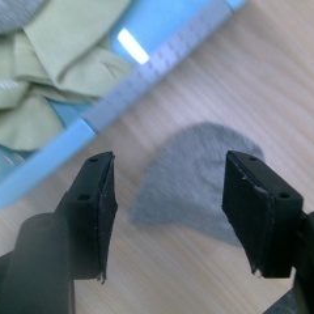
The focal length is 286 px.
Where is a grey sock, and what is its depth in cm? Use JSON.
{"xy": [195, 183], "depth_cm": 20.7}
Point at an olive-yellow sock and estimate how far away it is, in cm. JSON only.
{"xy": [38, 59], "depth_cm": 18.7}
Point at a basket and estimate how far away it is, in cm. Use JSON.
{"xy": [156, 79], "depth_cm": 12.3}
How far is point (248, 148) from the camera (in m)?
0.207
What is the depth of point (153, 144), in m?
0.209
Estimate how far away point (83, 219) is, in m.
0.073
